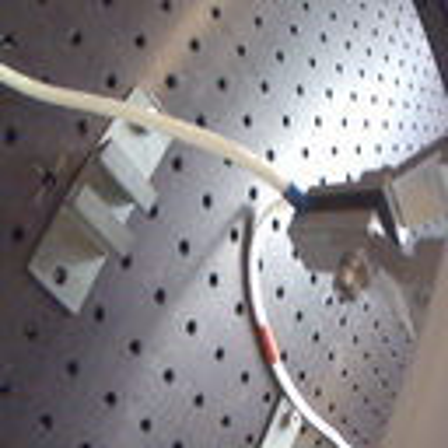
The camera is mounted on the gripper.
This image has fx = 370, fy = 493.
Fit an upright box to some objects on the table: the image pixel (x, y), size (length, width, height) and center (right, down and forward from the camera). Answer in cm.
- silver metal bracket: [89, 225], [8.2, 3.0, 2.8], [-5.4, -0.8, 16.2] cm

